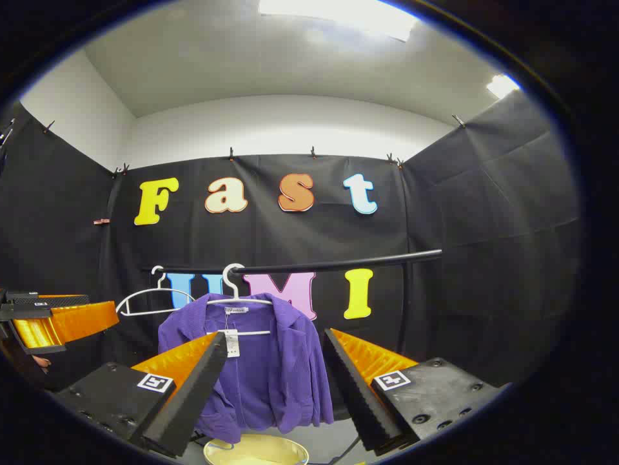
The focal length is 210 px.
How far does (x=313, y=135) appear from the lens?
1.638m

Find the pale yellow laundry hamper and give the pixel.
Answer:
[255, 450]

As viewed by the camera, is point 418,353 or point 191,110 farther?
point 191,110

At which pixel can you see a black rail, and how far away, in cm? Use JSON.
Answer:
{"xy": [316, 266], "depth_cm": 34.7}

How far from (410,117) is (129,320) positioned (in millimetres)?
3680

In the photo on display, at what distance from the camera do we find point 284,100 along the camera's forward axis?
1.758 metres

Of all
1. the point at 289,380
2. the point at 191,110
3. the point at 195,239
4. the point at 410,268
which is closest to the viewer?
the point at 289,380

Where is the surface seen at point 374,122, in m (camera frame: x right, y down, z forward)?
(0.788, -1.366, 1.914)

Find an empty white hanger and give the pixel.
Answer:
(149,300)

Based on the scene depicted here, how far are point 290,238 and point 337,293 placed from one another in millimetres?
384

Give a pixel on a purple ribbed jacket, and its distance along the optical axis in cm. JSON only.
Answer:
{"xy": [265, 368], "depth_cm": 39.8}

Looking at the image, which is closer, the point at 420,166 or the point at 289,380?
the point at 289,380

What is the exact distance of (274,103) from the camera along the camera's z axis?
1712 millimetres

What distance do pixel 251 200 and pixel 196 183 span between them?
34.5 centimetres

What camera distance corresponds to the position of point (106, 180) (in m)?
0.790

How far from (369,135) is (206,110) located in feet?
5.410

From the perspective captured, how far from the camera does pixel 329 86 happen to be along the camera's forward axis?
1.763m

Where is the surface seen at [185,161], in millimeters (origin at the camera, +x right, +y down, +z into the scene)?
(-742, -514, 1033)

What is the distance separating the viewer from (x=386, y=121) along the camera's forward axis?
1.981m

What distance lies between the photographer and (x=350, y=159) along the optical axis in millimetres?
1294

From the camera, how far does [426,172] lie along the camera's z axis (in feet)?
3.880
